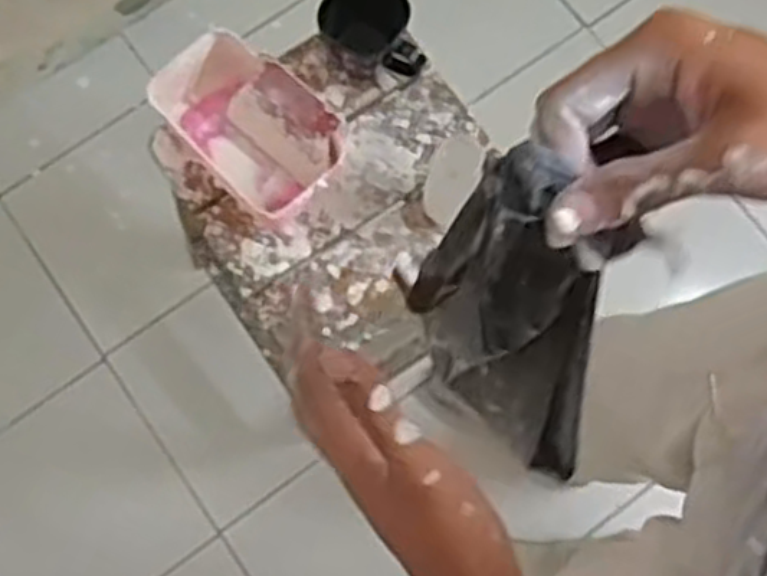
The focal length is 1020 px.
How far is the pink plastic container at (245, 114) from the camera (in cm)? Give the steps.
Endpoints: (183, 49), (320, 186)
True size: about 18.9 cm
Size in pixels = sqrt((320 - 183)^2 + (186 - 49)^2) = 194 px
Depth = focal length * true size / size in pixels = 1020 * 18.9 / 194 = 99.4 cm
